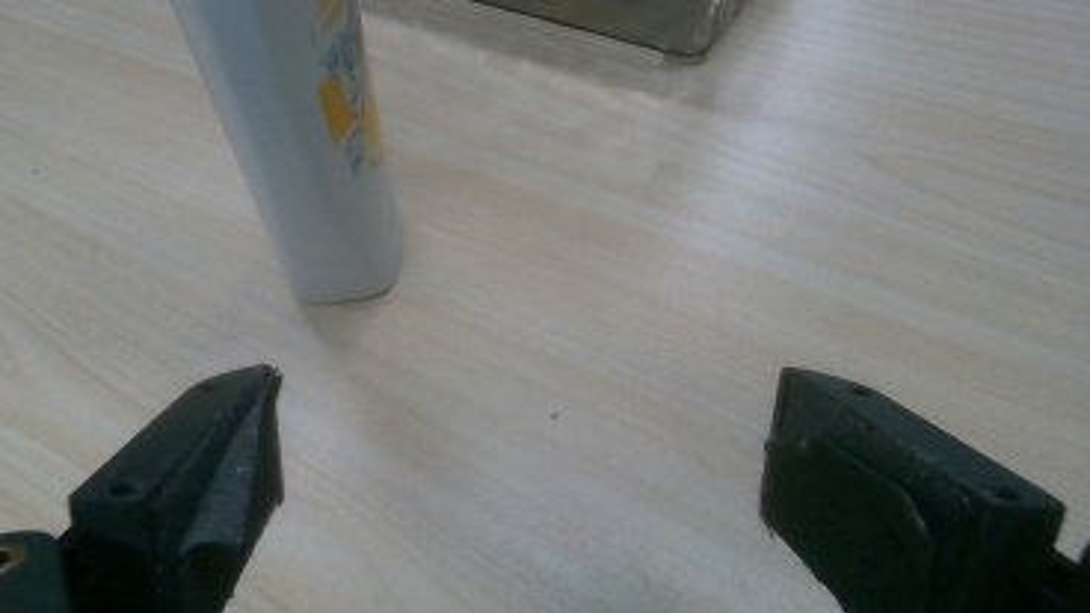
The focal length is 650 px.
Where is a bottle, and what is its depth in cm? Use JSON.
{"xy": [276, 48], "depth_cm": 11.9}
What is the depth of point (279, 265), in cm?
19.4
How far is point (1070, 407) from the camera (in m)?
0.15
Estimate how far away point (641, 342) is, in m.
0.17
